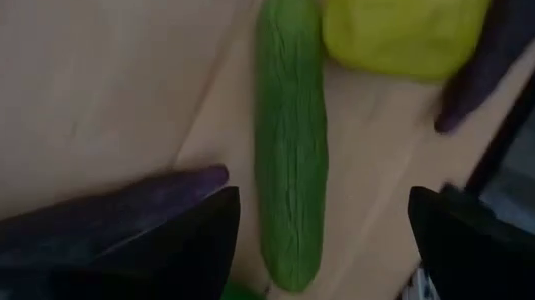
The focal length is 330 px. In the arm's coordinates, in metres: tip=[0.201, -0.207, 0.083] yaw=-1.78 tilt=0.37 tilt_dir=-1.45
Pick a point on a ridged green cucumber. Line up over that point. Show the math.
Ridged green cucumber: pixel (291, 132)
Spot straight below the gripper: (276, 157)
Error right in the picture: about 0.008 m
Error up in the picture: about 0.012 m
Picture right, in the arm's axes = (cos(yaw), sin(yaw)) = (cos(-1.78), sin(-1.78)) = (-0.208, -0.978)
Picture up, in the arm's axes = (-sin(yaw), cos(yaw)) = (0.978, -0.208)
Move = error right * picture right + error up * picture up = 0.008 * (-0.208, -0.978) + 0.012 * (0.978, -0.208) = (0.010, -0.010) m
New position = tip + move = (0.201, -0.207) + (0.010, -0.010) = (0.211, -0.217) m
Distance to move = sqrt(0.010^2 + (-0.010)^2) = 0.014 m
Lined up before the move (within 0.02 m)? 0.014 < 0.02, so yes
